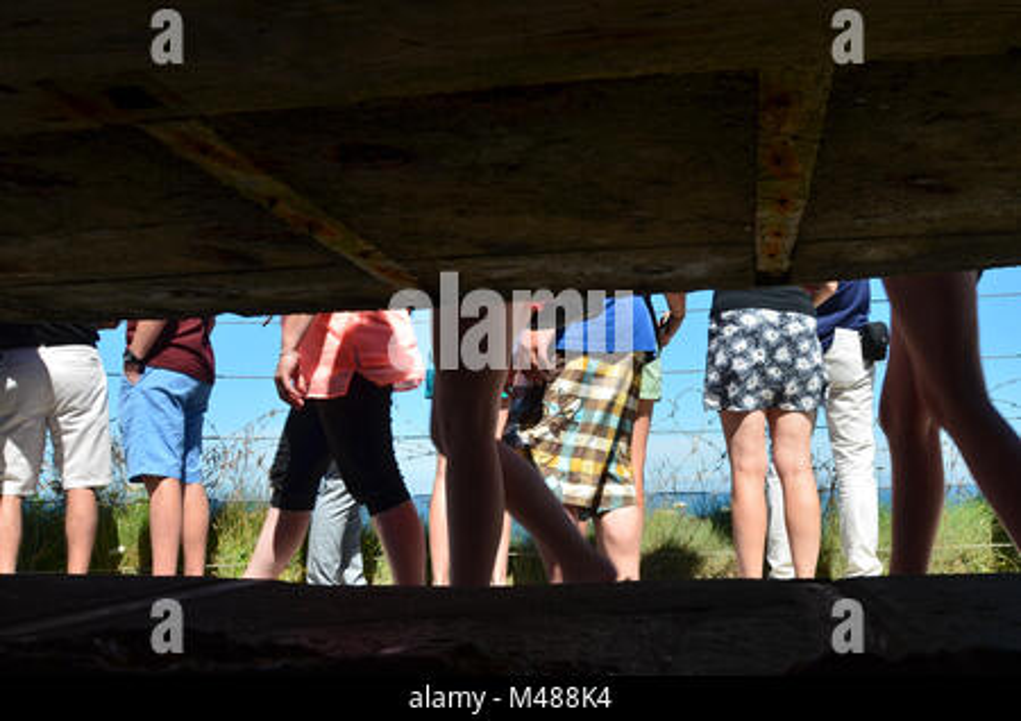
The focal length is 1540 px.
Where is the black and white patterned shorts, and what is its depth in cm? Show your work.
Position in the image: (763, 361)
Opposite edges: (706, 357), (824, 368)
Size in pixels = √((824 - 706)² + (368 - 357)²) = 119 px
True size ≈ 38.3 cm
Distance from the camera = focal length × true size / size in pixels = 1540 × 38.3 / 119 = 495.6 cm
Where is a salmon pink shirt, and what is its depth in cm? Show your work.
Position in the image: (359, 352)
Opposite edges: (300, 357), (416, 345)
Size in pixels = √((416 - 300)² + (357 - 345)²) = 117 px
True size ≈ 35.4 cm
Distance from the camera = focal length × true size / size in pixels = 1540 × 35.4 / 117 = 465.9 cm
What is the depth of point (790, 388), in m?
4.94
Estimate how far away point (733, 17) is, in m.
2.27
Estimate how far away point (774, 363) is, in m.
4.94
